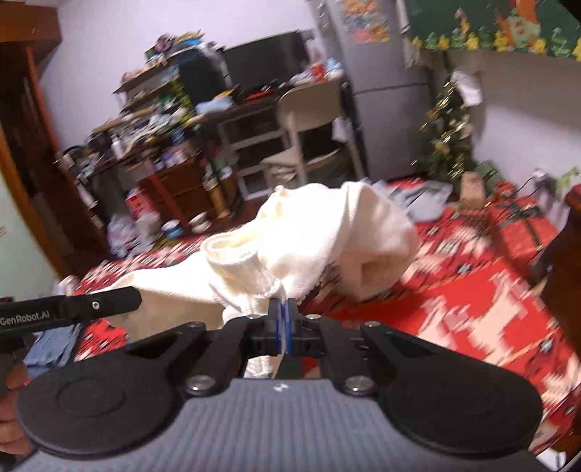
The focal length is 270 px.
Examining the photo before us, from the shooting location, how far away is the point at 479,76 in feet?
2.710

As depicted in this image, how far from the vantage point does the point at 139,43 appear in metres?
1.515

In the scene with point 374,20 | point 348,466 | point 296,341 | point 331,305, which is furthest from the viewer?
point 374,20

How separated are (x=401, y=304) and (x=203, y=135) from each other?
1530mm

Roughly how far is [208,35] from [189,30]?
17.1 cm

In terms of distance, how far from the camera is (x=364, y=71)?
1245 mm

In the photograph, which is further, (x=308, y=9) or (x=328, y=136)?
(x=308, y=9)

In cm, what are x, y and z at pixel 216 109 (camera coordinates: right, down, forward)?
(-37.1, -75.6, 141.8)

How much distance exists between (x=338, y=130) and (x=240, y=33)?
1.215 metres

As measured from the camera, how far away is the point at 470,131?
1.067 m

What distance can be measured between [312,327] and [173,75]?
2126 millimetres

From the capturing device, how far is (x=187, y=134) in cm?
163.5

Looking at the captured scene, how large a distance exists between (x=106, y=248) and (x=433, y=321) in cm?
233.7

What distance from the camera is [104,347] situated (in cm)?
34.6

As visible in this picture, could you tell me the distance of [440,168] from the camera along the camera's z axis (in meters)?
1.250

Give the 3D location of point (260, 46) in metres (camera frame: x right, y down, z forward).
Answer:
(-0.140, -1.397, 1.591)

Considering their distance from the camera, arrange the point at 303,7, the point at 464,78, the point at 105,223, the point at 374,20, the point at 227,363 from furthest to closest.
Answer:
the point at 105,223, the point at 303,7, the point at 374,20, the point at 464,78, the point at 227,363

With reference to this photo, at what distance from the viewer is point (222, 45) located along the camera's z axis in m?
1.584

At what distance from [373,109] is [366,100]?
68mm

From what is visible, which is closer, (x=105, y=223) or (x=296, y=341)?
(x=296, y=341)

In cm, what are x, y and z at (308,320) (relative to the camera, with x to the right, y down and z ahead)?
(1.1, 3.1, 10.0)

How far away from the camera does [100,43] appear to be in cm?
145.9

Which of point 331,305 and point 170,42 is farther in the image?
point 170,42
